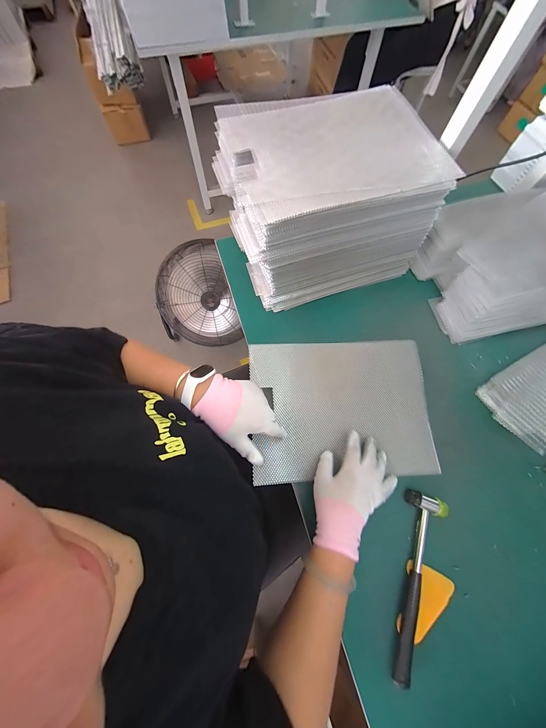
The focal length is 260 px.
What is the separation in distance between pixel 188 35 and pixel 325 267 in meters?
1.14

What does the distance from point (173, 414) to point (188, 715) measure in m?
0.24

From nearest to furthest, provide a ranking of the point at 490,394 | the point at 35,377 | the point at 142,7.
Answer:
1. the point at 35,377
2. the point at 490,394
3. the point at 142,7

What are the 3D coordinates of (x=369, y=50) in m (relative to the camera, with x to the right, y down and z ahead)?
(0.433, -1.417, 1.161)

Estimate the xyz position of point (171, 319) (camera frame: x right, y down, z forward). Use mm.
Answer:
(-454, -200, 1155)

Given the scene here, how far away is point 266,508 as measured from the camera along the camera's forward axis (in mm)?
568

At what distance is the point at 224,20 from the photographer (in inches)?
35.61

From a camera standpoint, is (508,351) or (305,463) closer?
(305,463)

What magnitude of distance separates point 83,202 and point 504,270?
2263 millimetres

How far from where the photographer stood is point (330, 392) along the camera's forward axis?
485 millimetres

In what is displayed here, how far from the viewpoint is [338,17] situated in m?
1.00

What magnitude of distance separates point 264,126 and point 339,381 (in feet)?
1.57

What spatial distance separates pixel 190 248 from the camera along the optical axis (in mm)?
1037

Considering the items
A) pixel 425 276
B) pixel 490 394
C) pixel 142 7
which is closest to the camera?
pixel 490 394

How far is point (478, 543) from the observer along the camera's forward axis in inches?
16.64

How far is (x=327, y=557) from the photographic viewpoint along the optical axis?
0.35m

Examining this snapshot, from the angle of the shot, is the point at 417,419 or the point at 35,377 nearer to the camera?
the point at 35,377

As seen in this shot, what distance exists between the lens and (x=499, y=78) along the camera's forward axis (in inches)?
14.36

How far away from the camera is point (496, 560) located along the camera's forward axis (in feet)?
1.35

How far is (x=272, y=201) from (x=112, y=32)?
165.8cm

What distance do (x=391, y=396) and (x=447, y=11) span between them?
1923mm

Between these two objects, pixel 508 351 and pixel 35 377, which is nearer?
pixel 35 377

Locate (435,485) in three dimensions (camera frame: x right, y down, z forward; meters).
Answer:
(0.293, 0.219, 0.464)
